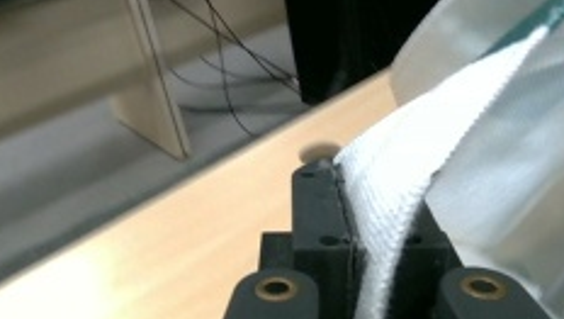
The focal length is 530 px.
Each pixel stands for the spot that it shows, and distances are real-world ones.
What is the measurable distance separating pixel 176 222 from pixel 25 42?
1.234m

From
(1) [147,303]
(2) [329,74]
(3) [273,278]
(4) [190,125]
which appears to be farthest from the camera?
(4) [190,125]

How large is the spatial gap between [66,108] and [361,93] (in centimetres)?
124.3

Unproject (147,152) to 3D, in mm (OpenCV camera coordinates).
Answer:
(-534, -29, 2131)

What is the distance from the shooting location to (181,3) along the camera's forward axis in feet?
5.756

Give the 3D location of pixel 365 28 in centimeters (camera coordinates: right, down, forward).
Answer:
(24.6, -38.2, 153.4)

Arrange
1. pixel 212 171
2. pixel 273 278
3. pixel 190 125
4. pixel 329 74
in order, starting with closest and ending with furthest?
1. pixel 273 278
2. pixel 212 171
3. pixel 329 74
4. pixel 190 125

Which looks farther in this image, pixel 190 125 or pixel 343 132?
pixel 190 125

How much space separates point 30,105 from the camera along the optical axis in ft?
5.260

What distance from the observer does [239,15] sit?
1926mm

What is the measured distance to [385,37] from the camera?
5.035ft

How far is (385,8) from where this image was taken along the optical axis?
58.52 inches

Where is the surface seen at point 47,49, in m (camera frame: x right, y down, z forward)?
(-0.683, -0.319, 1.571)

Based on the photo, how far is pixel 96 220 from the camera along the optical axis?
179.3cm

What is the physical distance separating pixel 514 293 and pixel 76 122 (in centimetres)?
258.9

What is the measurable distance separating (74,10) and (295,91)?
103.6 cm

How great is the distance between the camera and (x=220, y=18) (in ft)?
6.069

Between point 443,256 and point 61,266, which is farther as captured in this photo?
point 61,266

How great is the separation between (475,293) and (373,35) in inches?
60.71

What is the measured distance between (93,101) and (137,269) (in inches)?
53.33

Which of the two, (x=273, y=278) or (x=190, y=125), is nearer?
(x=273, y=278)

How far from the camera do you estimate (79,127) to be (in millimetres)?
2410

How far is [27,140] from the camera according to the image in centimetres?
238.6
